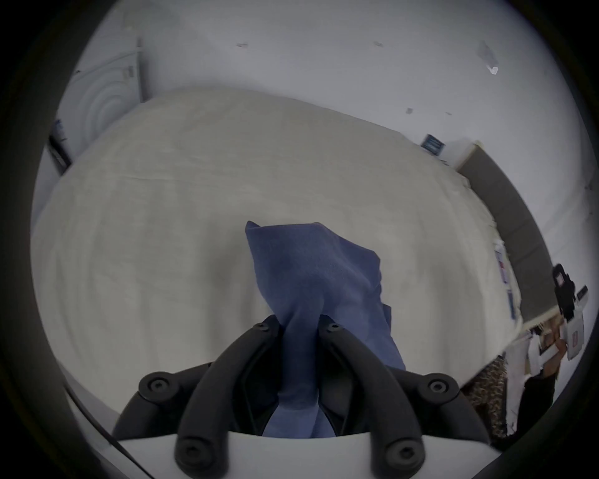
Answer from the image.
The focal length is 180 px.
Input: Can you tell if the spot at (405, 237) is more than 20 cm away from the camera?
Output: Yes
Input: How far off is the spot at (405, 237) from the spot at (341, 112)? Report lengths in centimeters. Just the number.
Output: 85.5
Input: What's the straight distance from the spot at (265, 91) over to the spot at (387, 278)? Report lengths in centimeters. Just the number.
Output: 103.1
Input: Guess how far the spot at (265, 91) is from the lens. Report lengths in centimeters. Just the number.
Output: 72.1
Input: The spot at (341, 112) and the spot at (387, 278): which of them is farther from the lens?
Output: spot at (341, 112)
Input: In this picture, how far from the camera is the spot at (171, 168)? Report lengths in centimeters. Just the number.
Output: 29.0
Input: The spot at (239, 369) — depth? Report lengths in centimeters. Just the number.
Output: 5.6
Input: How far from the camera would you say the spot at (295, 217) is? Report lengths in centimeters. Just the number.
Output: 30.3
